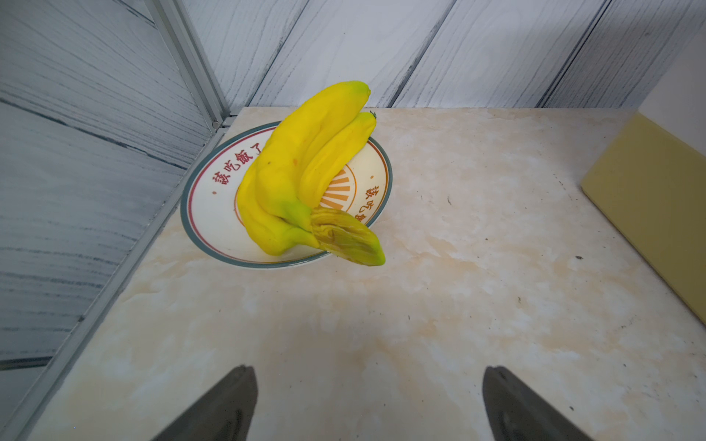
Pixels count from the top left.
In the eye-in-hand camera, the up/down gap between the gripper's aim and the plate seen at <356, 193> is 0.4 inches up.
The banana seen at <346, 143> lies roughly 7.9 inches from the fingertips.
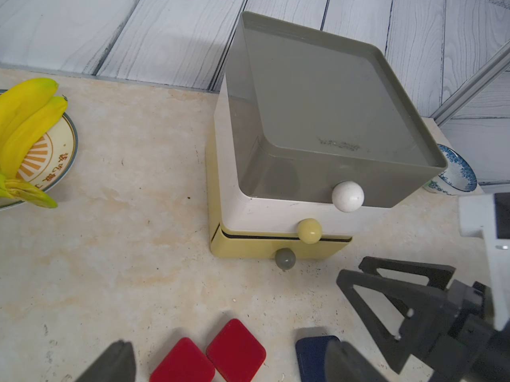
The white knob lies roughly 7.9 inches from the fingertips.
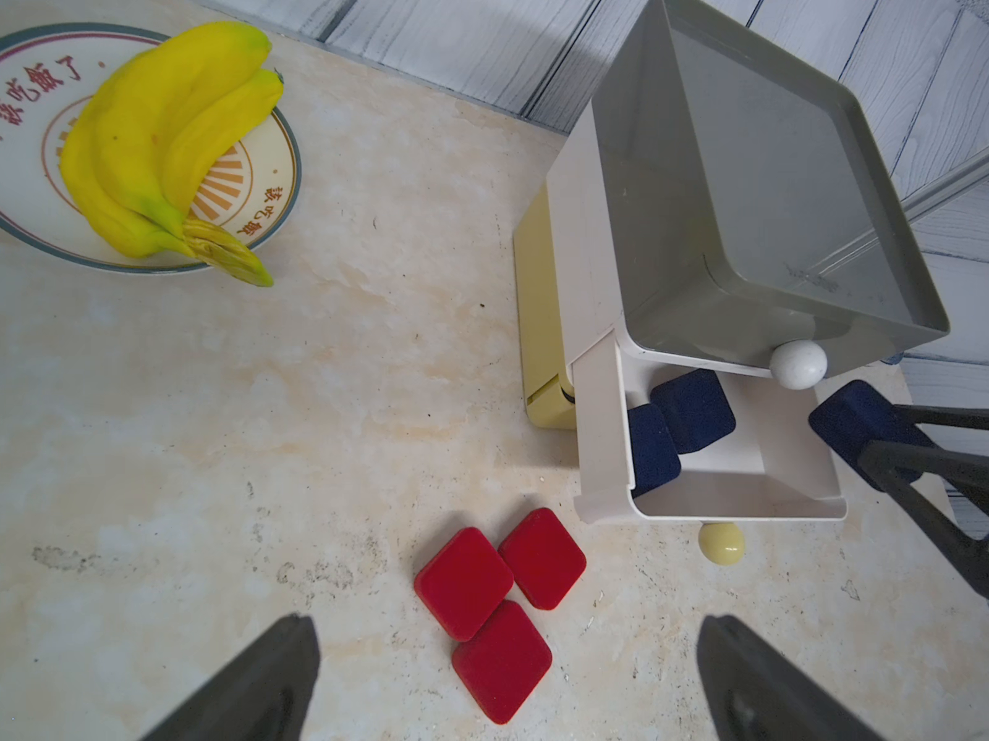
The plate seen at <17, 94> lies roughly 17.4 inches from the fingertips.
